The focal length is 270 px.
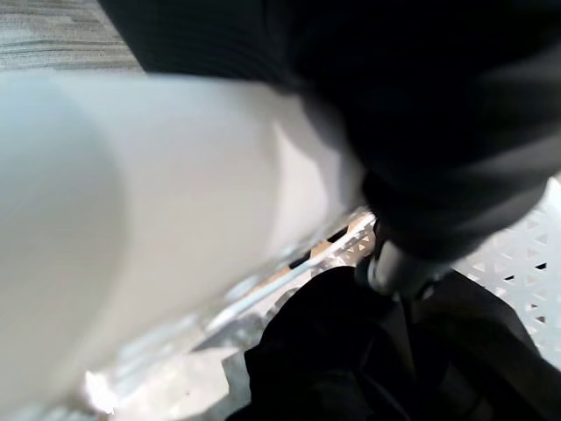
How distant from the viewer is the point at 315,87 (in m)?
0.064

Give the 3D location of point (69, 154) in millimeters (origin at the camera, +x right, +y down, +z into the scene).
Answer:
(-37, -12, 47)

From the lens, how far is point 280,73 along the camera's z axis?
6.6 cm

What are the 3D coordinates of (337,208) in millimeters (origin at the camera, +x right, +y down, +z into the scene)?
(14, -5, 75)

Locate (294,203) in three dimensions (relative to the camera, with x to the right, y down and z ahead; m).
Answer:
(0.002, -0.006, 0.065)

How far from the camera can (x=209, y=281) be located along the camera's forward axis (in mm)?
61

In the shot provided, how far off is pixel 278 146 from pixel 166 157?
0.023 meters

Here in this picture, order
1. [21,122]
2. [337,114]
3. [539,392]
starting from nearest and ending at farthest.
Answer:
[21,122]
[337,114]
[539,392]

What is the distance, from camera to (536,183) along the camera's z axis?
0.202 ft

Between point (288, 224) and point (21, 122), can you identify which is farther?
point (288, 224)

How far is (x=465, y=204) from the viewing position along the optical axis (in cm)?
6.5

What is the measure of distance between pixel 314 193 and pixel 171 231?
0.111ft

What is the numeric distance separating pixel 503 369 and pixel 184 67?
148mm

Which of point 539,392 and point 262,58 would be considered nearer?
point 262,58

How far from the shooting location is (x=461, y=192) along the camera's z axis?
0.207 feet

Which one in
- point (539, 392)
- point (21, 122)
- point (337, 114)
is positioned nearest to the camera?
point (21, 122)

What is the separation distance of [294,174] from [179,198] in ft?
0.085

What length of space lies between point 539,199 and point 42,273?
0.339 ft

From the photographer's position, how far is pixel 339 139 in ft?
0.221

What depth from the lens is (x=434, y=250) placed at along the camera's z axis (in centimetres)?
7.5

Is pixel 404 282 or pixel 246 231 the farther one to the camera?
pixel 404 282

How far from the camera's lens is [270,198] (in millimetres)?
61

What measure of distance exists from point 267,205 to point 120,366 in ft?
0.189
